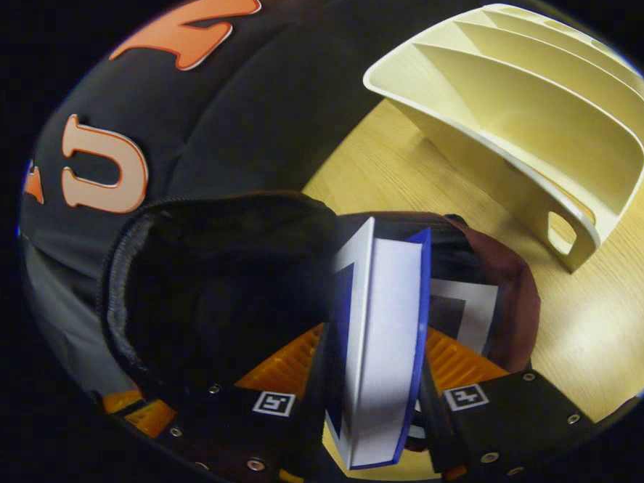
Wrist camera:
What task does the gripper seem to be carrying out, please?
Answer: Moving a book
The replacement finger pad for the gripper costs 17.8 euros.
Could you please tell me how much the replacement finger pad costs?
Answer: The replacement finger pad costs 17.8 euros.
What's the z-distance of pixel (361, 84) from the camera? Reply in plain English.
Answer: It's roughly 38.7 cm from the lens.
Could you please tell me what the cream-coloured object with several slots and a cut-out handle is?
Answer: A desktop file organizer
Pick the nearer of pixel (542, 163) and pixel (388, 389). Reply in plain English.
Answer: Pixel (388, 389) is closest.
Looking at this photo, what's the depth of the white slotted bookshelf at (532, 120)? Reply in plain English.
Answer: Approximately 13.0 cm.
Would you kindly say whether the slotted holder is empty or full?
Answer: Empty
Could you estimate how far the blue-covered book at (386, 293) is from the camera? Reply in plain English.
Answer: Around 9.5 cm.
